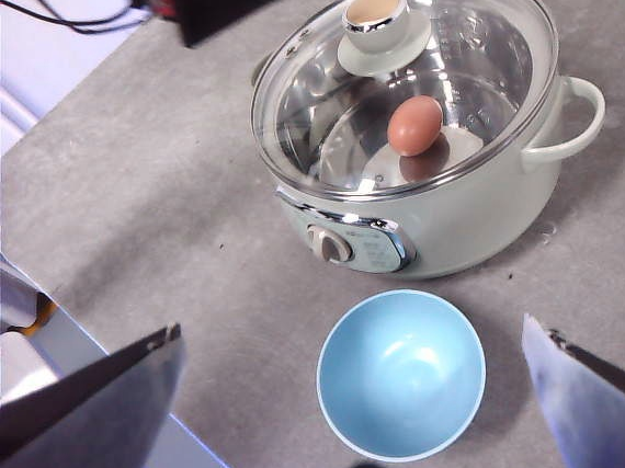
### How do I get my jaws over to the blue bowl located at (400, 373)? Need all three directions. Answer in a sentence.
I can touch the blue bowl located at (400, 373) with my fingertips by moving 3.3 cm to the right, 16.6 cm down and 21.1 cm forward.

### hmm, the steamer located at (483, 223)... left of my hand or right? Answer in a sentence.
In the photo, the steamer located at (483, 223) is found to the right of the gripper.

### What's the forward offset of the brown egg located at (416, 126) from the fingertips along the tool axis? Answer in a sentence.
The brown egg located at (416, 126) lies ahead of the gripper tips, along the gripper axis, by 31.0 cm.

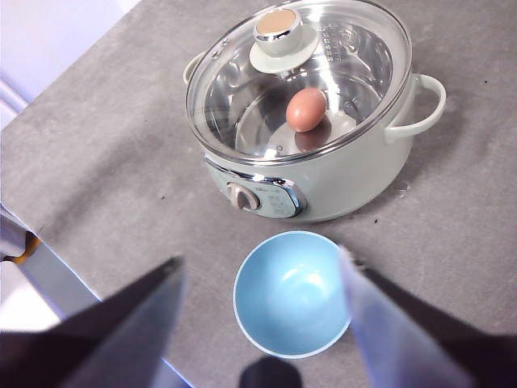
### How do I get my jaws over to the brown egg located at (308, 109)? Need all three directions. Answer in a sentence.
I can touch the brown egg located at (308, 109) with my fingertips by moving 5.0 cm to the right, 1.0 cm up and 30.9 cm forward.

